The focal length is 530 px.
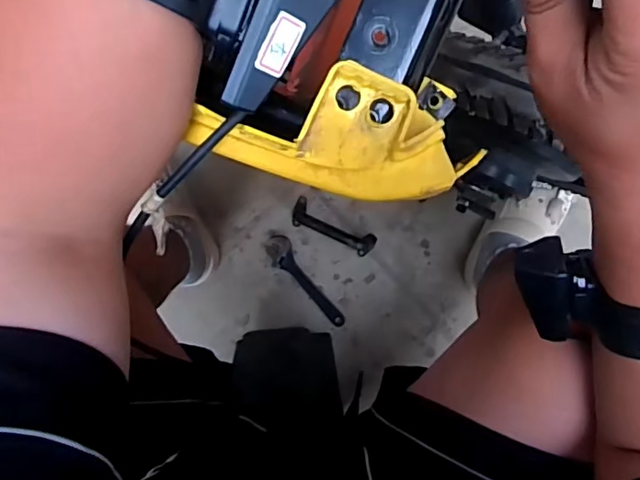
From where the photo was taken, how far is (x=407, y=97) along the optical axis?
8.87 inches

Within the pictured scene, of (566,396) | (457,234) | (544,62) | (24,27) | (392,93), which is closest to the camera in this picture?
(24,27)

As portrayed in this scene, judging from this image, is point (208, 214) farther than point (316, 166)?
Yes

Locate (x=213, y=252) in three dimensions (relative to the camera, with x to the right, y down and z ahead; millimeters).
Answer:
(-182, 21, 902)

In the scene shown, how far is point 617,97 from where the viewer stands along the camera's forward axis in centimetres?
18.8

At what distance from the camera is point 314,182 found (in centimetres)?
25.0

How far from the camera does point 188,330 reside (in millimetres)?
919

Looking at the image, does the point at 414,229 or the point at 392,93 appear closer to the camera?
the point at 392,93

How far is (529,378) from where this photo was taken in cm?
39.5

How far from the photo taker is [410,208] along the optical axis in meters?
0.891

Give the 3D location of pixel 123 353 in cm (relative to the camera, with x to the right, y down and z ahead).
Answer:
(-9.3, 5.4, 24.9)

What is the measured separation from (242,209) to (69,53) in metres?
0.743

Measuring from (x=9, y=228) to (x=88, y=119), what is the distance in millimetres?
53

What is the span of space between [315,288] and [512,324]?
1.702ft

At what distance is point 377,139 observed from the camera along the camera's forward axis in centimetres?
23.7

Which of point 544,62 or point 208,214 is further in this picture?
point 208,214

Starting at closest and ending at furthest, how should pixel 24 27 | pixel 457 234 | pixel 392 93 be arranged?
pixel 24 27, pixel 392 93, pixel 457 234

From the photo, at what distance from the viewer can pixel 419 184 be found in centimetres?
24.2

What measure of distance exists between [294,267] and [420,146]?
697 mm

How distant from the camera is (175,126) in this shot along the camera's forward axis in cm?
22.1

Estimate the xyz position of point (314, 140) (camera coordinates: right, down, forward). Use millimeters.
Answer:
(-3, -45, 240)

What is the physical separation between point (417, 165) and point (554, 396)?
245mm

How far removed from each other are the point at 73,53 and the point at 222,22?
0.057 m
